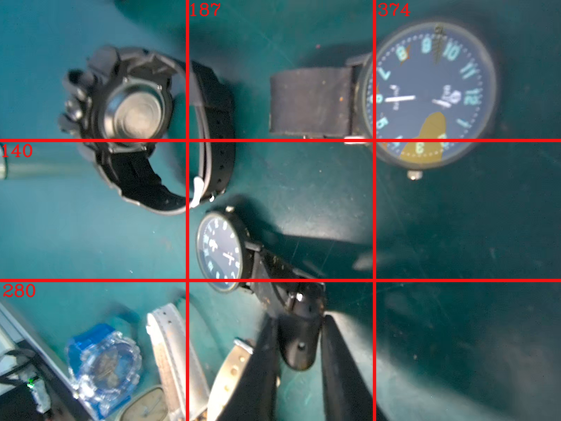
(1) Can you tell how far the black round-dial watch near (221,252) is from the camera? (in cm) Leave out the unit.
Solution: 11.1
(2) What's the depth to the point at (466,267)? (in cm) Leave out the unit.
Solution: 8.0
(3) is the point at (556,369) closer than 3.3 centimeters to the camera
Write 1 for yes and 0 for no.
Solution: 0
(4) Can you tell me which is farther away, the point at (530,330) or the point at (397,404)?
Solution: point at (397,404)
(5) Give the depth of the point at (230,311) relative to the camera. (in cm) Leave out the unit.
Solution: 14.4
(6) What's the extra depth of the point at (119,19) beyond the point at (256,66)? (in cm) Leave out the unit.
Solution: 5.2
